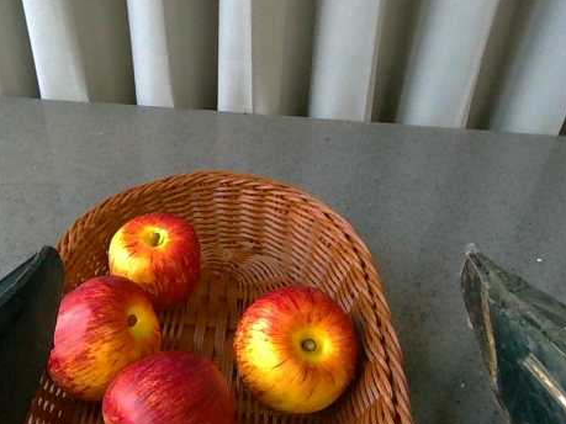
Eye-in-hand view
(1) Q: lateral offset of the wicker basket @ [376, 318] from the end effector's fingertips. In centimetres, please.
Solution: I'd say 9 cm to the right.
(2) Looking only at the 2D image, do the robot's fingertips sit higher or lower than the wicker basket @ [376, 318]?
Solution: The robot's fingertips are higher in the 2D image.
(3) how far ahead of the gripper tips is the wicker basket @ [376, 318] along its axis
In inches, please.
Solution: The wicker basket @ [376, 318]: 5 in.
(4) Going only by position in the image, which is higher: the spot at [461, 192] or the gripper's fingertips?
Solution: In the image, the spot at [461, 192] appears higher than the gripper's fingertips.
